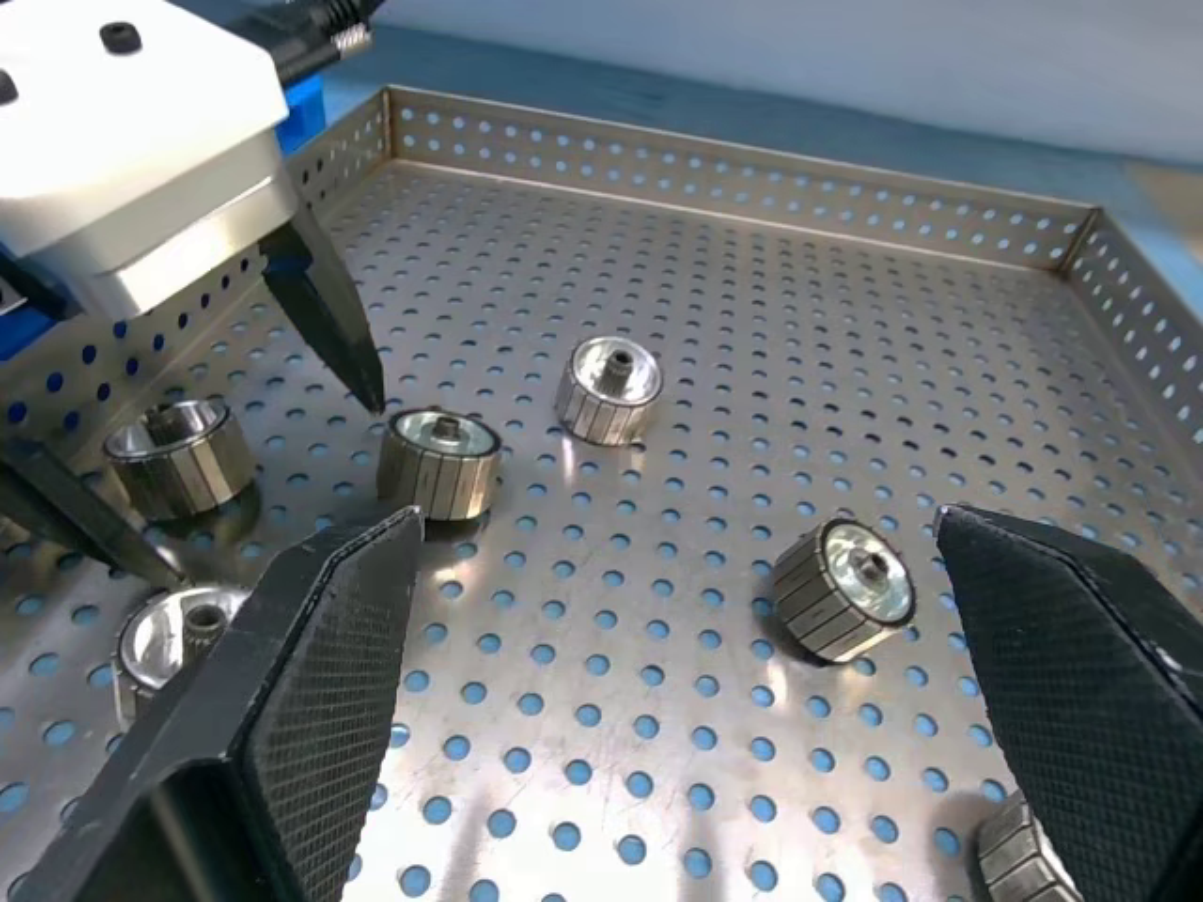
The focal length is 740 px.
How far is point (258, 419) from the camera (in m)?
0.26
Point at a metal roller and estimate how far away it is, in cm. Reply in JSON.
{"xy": [440, 455], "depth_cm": 21.4}
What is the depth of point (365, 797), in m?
0.08
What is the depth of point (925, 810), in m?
0.18
